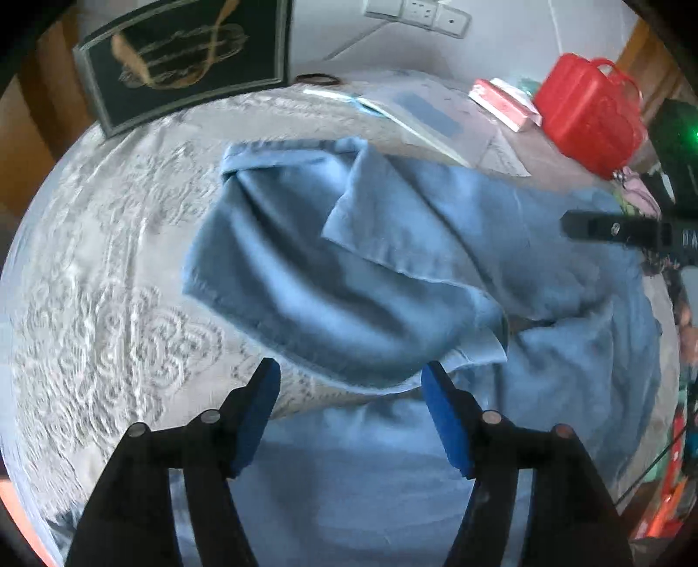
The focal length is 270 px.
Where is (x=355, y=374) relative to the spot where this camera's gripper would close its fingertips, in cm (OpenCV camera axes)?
(0.4, 1.6, 3.4)

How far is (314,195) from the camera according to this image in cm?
20.3

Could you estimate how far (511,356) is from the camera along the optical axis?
0.594 feet

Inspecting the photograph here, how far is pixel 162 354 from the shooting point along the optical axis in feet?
0.471

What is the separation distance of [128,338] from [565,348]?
364 millimetres

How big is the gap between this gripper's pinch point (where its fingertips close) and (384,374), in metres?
0.046

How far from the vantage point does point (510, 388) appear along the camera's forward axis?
172mm

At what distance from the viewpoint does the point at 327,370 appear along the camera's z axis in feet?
0.530

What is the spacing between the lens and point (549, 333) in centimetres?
19.1

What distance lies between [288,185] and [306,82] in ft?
0.755

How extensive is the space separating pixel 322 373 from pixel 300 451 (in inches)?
2.02

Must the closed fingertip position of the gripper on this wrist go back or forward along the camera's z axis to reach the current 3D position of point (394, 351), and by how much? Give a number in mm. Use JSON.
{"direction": "forward", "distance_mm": 41}

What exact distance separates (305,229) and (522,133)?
467 mm

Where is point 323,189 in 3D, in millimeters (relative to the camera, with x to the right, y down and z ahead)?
(-21, -84, 205)

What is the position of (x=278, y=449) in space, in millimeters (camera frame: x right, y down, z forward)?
(-43, 93, 137)

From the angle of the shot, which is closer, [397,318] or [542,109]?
[397,318]

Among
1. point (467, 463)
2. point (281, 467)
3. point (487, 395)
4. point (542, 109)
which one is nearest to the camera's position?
point (467, 463)

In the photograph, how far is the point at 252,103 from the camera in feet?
0.843

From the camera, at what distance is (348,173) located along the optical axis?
204 mm

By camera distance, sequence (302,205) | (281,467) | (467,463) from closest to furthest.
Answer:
(467,463), (281,467), (302,205)

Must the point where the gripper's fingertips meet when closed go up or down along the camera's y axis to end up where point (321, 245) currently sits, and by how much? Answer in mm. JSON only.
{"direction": "up", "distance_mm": 70}

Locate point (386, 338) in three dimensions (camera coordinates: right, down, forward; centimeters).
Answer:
(2.4, 2.9, 17.4)

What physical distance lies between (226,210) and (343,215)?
88 millimetres

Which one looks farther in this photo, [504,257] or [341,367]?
[504,257]

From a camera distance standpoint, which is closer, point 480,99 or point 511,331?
point 511,331

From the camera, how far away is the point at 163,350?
0.475ft

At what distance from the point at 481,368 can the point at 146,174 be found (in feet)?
1.156
